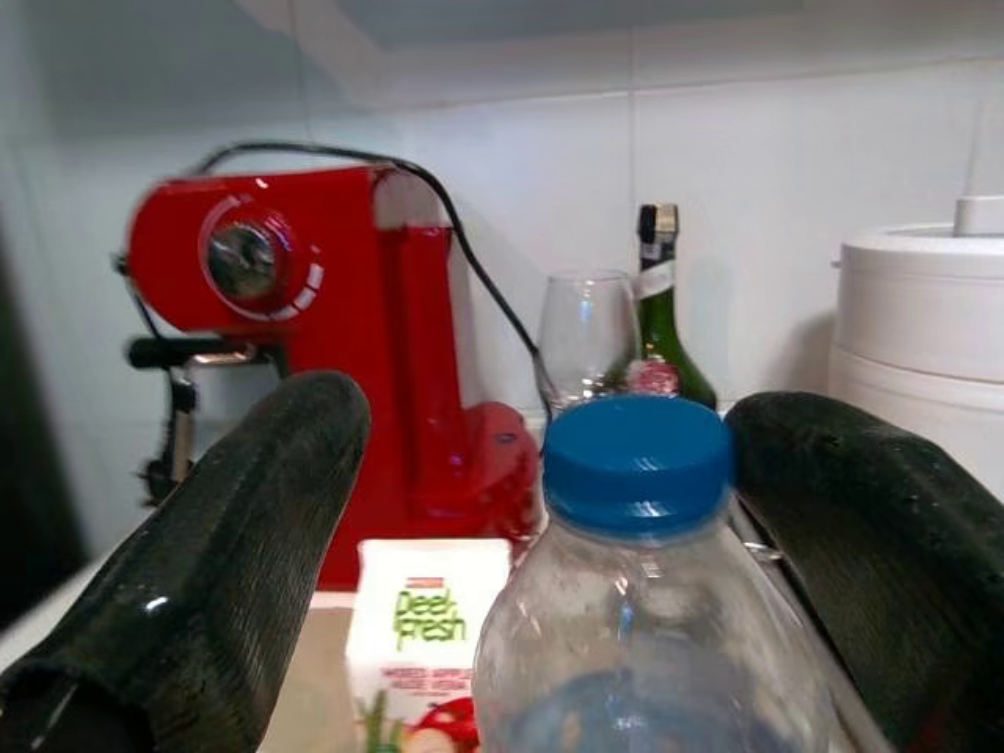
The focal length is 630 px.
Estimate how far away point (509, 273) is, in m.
0.564
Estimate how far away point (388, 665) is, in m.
0.247
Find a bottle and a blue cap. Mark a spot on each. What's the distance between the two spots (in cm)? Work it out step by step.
Bottle: pixel (639, 636), depth ≈ 9.7 cm
Blue cap: pixel (636, 463), depth ≈ 9.1 cm
Offset across the image ≈ 2.7 cm
Depth offset = 9.7 − 9.1 = 0.6 cm
Distance = √(offset across the image² + depth offset²) = √(2.7² + 0.6²) = 2.8 cm
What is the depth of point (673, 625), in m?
0.096
